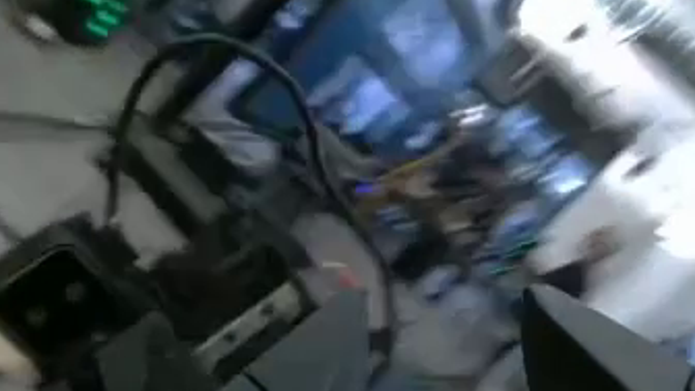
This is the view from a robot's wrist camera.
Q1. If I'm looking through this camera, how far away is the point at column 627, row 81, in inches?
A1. 153.0 in

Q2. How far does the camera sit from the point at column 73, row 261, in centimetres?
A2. 29.4 cm

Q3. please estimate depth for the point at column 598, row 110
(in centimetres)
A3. 394.3 cm

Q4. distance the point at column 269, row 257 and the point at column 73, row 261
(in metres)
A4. 0.084 m

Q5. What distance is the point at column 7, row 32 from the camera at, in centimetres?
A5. 382.0 cm

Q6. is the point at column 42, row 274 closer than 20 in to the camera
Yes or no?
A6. yes

